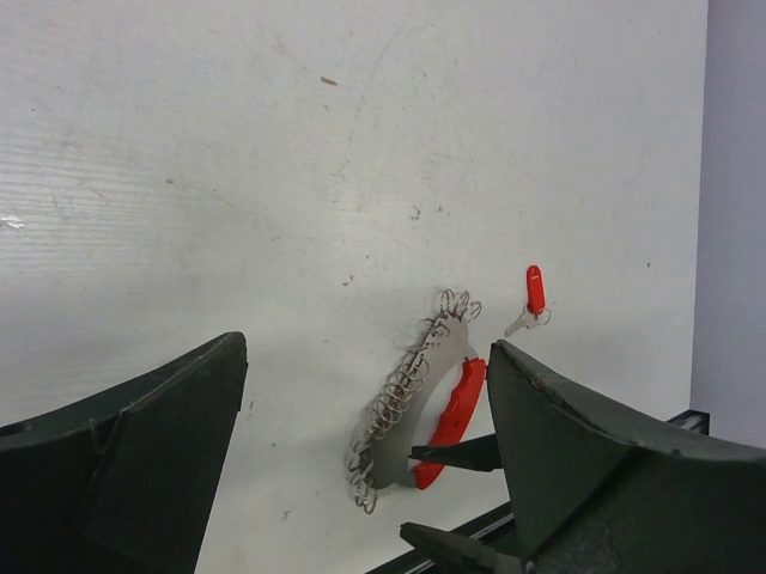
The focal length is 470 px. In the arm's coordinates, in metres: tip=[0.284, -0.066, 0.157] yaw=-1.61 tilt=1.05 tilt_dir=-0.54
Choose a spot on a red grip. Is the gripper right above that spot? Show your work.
Red grip: at (456, 417)
Going straight down, the gripper lands at: (207, 318)
Error right in the image ≈ 0.203 m
Error up in the image ≈ -0.090 m
Image right, in the arm's axes = (cos(yaw), sin(yaw)) = (cos(-1.61), sin(-1.61)) = (-0.039, -0.999)
Image up, in the arm's axes = (-sin(yaw), cos(yaw)) = (0.999, -0.039)
Move = error right · image right + error up · image up = 0.203 · (-0.039, -0.999) + (-0.090) · (0.999, -0.039) = (-0.098, -0.199) m
New position = tip + move = (0.284, -0.066) + (-0.098, -0.199) = (0.186, -0.265) m
Length of the move = √((-0.098)² + (-0.199)²) = 0.222 m
Lined up (within 0.02 m)? 0.222 ≥ 0.02, so no
